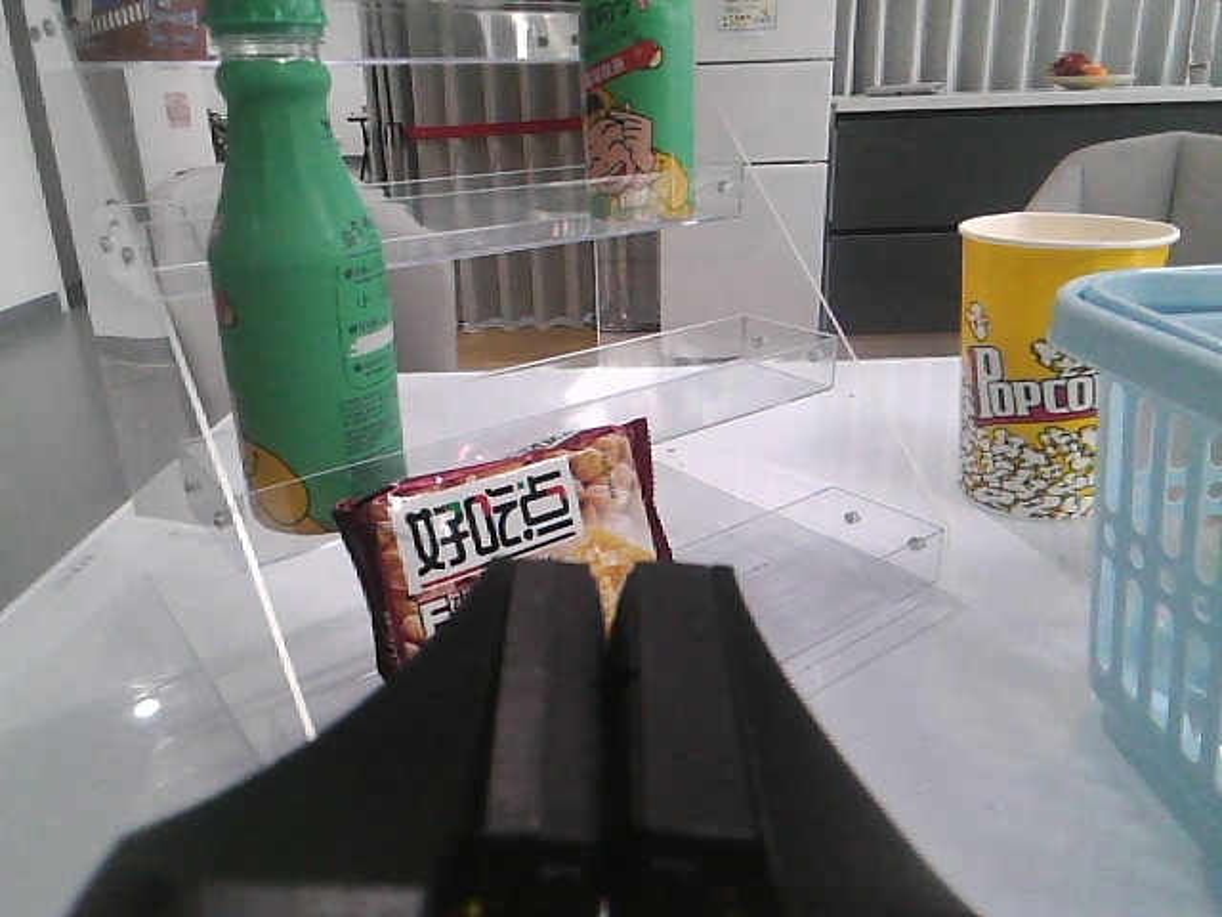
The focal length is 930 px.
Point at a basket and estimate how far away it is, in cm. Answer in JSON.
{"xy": [1148, 325], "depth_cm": 32.1}
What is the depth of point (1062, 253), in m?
0.52
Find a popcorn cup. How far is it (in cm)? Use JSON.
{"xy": [1028, 419], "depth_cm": 57.1}
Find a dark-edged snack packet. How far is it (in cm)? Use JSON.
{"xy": [569, 497], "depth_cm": 39.1}
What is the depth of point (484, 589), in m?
0.11
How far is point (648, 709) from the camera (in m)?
0.08
